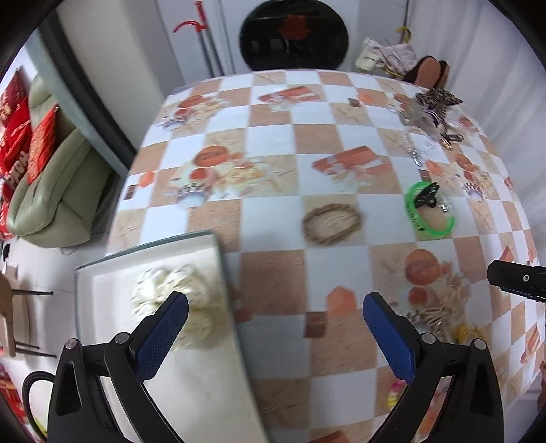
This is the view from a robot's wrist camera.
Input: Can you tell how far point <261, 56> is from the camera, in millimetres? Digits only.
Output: 694
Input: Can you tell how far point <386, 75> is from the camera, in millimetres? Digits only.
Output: 603
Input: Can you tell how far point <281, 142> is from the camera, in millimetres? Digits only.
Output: 268
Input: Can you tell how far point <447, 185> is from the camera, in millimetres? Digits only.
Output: 230
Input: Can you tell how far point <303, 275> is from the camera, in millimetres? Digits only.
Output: 199
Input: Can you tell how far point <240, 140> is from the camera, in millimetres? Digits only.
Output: 274
